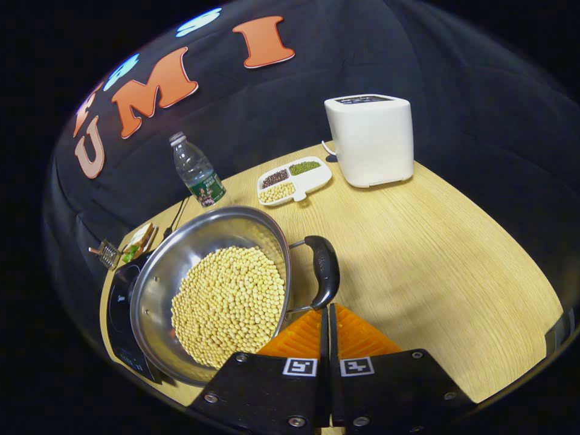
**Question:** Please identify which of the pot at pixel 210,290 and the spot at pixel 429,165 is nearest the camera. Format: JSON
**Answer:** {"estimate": "pot at pixel 210,290"}

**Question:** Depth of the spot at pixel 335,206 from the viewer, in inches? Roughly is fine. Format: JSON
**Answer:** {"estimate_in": 11}

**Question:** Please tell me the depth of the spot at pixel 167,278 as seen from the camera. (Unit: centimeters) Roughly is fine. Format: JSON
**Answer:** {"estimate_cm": 25}

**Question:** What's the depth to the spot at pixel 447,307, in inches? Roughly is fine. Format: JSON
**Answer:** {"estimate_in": 4}

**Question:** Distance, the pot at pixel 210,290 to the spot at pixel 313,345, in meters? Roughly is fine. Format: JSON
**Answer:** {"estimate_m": 0.19}

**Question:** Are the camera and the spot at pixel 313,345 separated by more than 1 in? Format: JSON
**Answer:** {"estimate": true}

